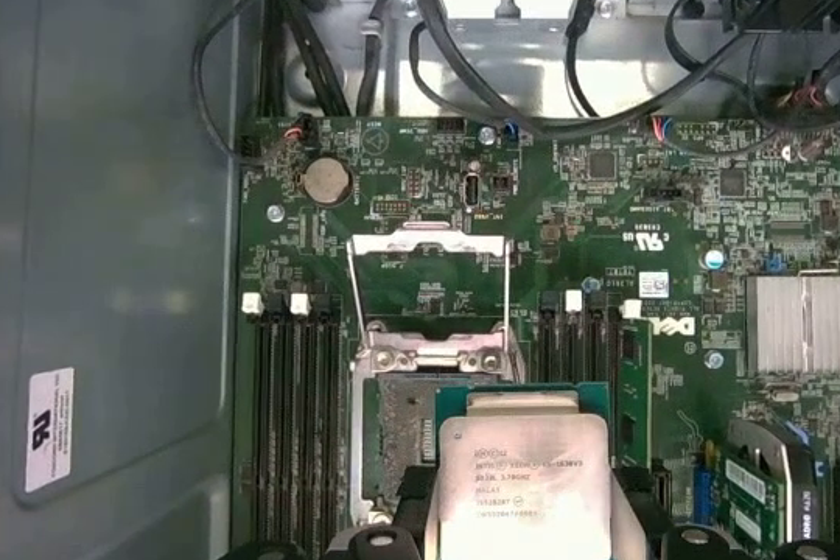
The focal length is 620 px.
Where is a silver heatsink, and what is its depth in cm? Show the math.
Position in the image: (803, 322)
Endpoints: (802, 276), (803, 374)
Span in pixels = sqrt((803 - 802)**2 + (374 - 276)**2) = 98 px
Actual span ~ 4.1 cm
Distance from the camera = focal length * actual span / span in pixels = 620 * 4.1 / 98 = 25.9 cm
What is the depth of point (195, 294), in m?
0.242
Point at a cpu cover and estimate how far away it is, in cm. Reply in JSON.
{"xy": [430, 283], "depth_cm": 27.4}
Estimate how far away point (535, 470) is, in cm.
15.4
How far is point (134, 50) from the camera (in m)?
0.198
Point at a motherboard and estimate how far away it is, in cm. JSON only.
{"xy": [727, 229], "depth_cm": 27.4}
